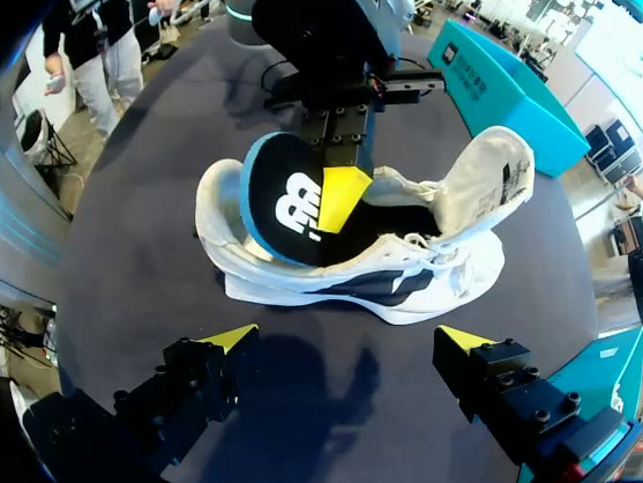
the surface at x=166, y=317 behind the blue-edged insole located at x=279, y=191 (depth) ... 3 inches.
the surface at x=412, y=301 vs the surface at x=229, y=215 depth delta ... 2 inches.
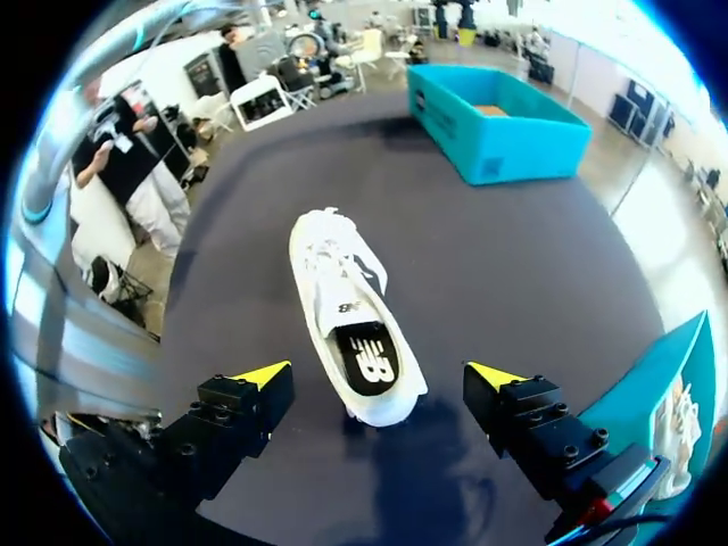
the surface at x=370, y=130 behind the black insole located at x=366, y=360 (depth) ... 11 inches.
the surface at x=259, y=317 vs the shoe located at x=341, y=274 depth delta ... 3 inches.
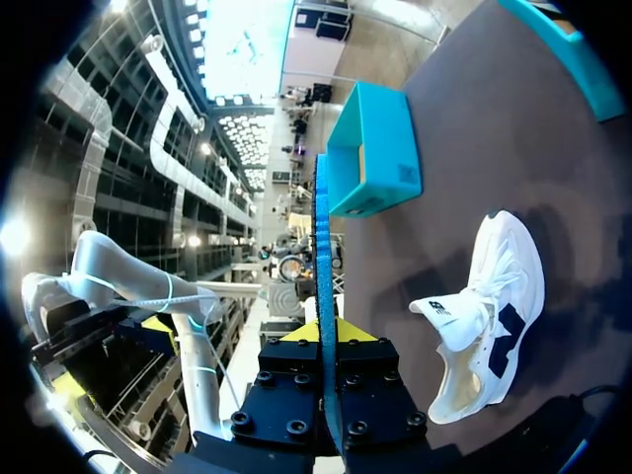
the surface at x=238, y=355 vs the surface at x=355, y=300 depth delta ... 115 inches.
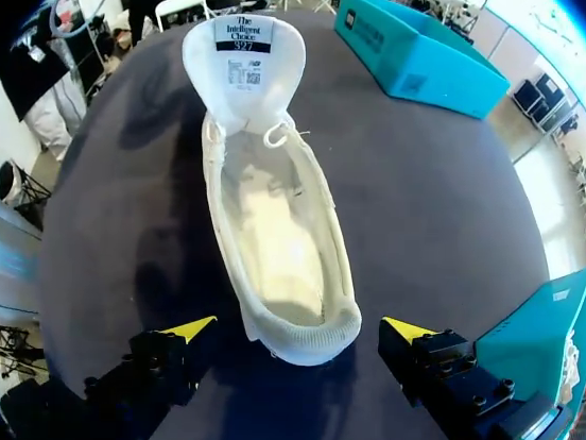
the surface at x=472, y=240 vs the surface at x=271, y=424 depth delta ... 3 inches.
